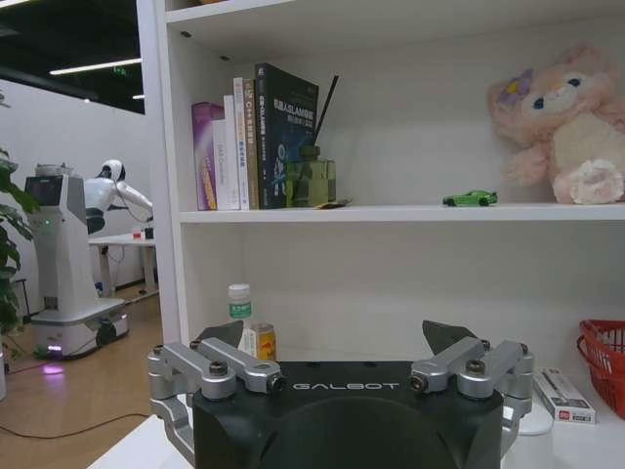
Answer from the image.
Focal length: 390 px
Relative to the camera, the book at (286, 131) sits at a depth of 0.7 metres.
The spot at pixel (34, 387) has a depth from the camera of 2.3 metres.
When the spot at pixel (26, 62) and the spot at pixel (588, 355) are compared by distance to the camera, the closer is the spot at pixel (588, 355).
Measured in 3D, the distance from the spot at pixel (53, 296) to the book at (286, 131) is 2.7 metres.
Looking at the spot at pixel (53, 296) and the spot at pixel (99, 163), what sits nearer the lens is the spot at pixel (53, 296).
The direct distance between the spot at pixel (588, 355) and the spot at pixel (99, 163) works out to 4.9 metres.
